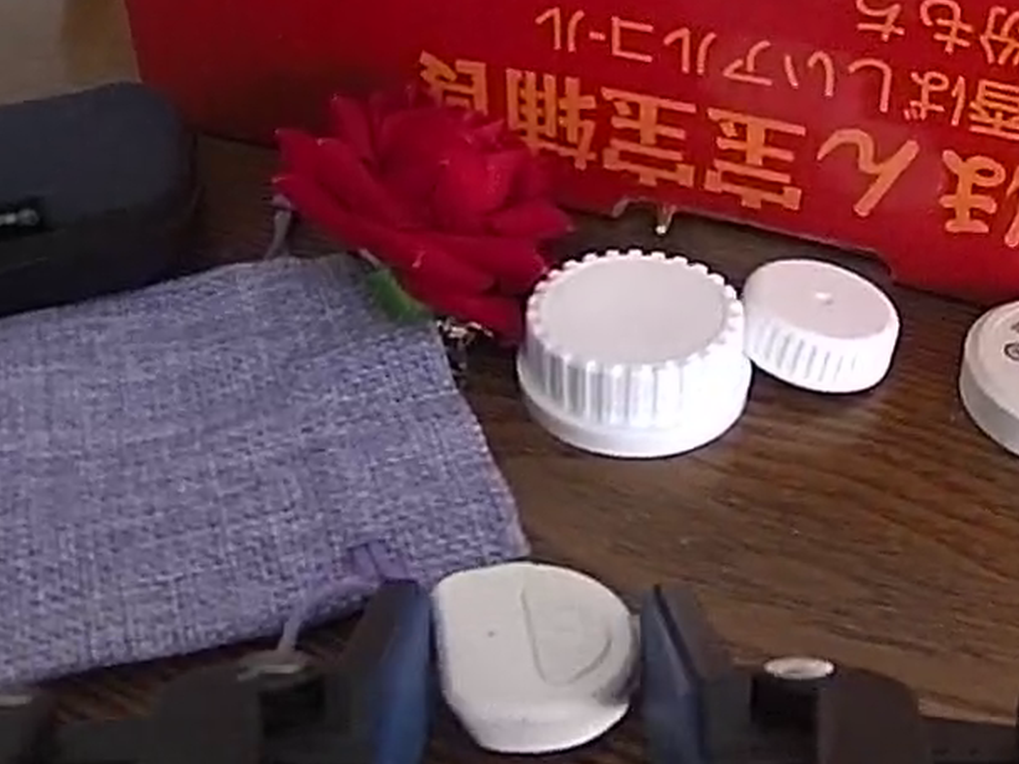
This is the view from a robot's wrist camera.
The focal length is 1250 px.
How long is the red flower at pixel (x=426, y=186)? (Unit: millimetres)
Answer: 53 millimetres
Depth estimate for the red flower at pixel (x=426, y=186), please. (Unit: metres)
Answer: 0.218 metres
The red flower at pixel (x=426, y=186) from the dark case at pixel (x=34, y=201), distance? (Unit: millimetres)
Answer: 76 millimetres
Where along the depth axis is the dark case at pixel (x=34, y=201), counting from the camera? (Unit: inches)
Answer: 8.8 inches
